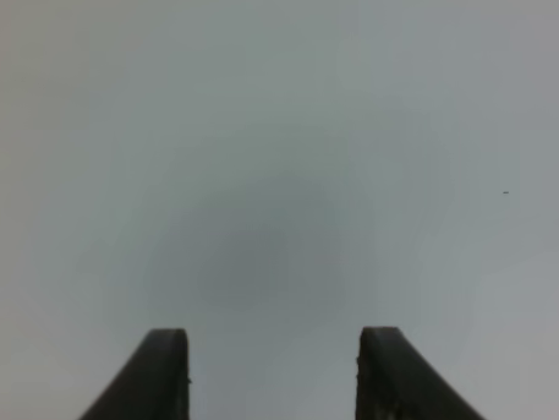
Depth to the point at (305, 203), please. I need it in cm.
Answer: 48.0 centimetres
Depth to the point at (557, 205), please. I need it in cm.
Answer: 47.6 centimetres
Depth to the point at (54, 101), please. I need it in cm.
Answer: 54.5 centimetres
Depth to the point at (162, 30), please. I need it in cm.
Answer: 59.5 centimetres
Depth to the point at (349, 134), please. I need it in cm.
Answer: 51.8 centimetres
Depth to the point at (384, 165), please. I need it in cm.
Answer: 49.9 centimetres
